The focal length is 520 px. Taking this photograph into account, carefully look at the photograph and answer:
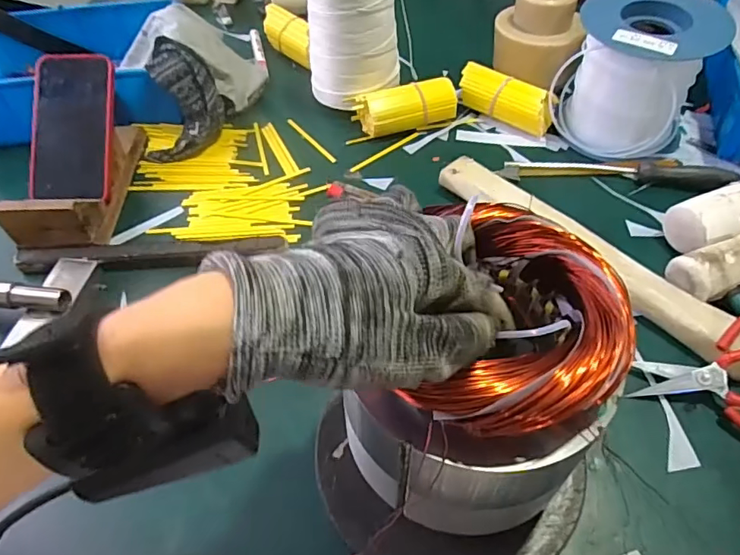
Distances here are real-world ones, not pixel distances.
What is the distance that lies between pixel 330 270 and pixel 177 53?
560 millimetres

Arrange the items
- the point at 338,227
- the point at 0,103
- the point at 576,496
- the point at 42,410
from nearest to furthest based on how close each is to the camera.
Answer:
the point at 42,410
the point at 338,227
the point at 576,496
the point at 0,103

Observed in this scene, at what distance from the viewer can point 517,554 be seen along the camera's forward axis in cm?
34.7

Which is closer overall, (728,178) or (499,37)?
(728,178)

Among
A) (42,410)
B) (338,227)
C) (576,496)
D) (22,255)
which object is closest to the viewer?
(42,410)

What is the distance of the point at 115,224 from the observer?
1.853 ft

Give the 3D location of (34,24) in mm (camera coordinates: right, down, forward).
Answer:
(-446, -337, 701)

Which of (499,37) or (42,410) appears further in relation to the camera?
(499,37)

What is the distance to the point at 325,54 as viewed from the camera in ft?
2.090

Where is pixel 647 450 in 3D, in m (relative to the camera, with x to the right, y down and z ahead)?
(0.215, 0.134, 0.400)

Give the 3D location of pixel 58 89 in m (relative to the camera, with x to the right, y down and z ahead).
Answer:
(-0.330, -0.200, 0.557)

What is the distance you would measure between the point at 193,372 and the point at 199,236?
1.291ft

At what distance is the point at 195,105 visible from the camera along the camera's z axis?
0.630 m

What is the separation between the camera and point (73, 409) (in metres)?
0.163

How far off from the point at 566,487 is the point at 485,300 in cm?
21.6

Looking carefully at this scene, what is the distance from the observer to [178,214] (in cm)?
57.5

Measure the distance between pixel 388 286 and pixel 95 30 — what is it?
2.491 ft

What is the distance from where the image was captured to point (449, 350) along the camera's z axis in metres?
0.203

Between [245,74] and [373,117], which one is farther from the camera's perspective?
[245,74]

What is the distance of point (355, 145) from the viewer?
644 mm

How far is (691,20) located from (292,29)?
0.515 metres

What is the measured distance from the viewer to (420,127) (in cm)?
65.5

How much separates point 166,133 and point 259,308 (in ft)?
1.924
